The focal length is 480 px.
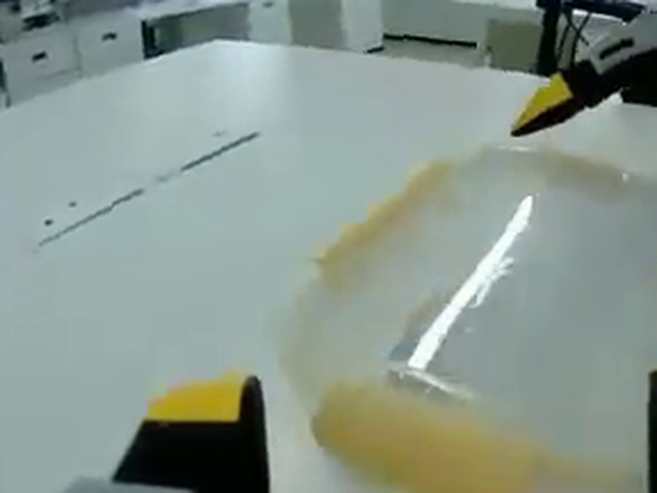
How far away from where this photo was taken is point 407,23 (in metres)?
4.863

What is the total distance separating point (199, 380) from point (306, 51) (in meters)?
0.898

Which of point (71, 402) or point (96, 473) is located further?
point (71, 402)

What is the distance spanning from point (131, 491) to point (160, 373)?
19.5 centimetres

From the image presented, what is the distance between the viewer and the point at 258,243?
0.355 m

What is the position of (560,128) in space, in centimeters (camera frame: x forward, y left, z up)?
(50.8, -27.2, 13.6)

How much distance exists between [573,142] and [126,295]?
0.462m

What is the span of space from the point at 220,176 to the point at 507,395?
33.9cm

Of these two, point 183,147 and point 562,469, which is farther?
point 183,147

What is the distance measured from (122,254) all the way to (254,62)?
2.200 feet

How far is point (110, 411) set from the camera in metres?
0.226

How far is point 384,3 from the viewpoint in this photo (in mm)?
4864

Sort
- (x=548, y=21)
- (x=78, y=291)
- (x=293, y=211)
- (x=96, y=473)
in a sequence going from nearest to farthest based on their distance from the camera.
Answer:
(x=96, y=473)
(x=78, y=291)
(x=293, y=211)
(x=548, y=21)

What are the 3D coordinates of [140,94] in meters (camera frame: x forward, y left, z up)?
(0.764, 0.339, 0.241)

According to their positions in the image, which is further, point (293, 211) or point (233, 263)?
point (293, 211)

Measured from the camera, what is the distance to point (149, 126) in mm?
602

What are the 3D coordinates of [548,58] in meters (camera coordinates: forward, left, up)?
(0.908, -0.472, 0.407)

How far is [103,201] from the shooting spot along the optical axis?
1.398ft

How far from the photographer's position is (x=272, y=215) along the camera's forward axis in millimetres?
389

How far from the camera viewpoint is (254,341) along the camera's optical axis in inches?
10.60

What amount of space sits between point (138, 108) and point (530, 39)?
216.5 cm

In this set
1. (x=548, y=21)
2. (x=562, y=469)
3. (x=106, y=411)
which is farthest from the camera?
(x=548, y=21)

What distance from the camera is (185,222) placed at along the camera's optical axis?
388mm
